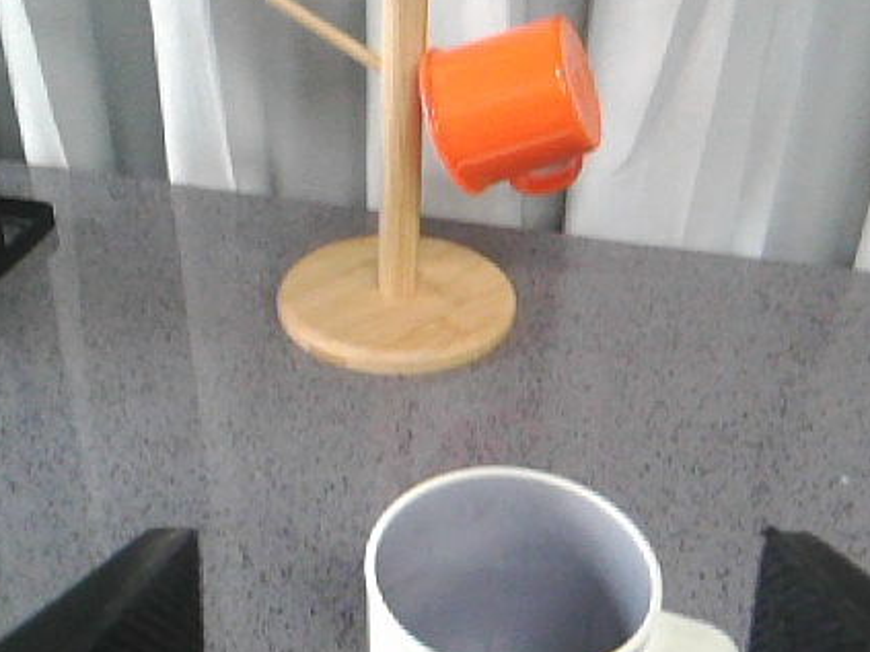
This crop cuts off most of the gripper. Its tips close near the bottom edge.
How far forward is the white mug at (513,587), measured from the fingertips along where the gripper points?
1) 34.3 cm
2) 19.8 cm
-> 2)
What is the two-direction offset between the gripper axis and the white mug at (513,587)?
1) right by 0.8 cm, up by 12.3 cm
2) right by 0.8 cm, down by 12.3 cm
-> 2)
